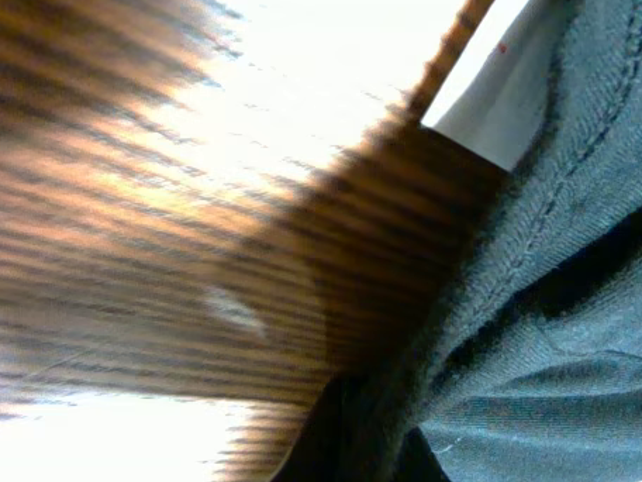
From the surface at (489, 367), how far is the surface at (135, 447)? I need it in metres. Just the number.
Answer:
0.067
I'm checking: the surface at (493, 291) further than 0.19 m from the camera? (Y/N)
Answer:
N
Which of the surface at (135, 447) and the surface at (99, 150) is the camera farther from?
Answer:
surface at (135, 447)
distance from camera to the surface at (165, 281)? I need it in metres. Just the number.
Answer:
0.069
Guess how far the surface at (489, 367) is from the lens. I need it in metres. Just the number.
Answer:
0.085
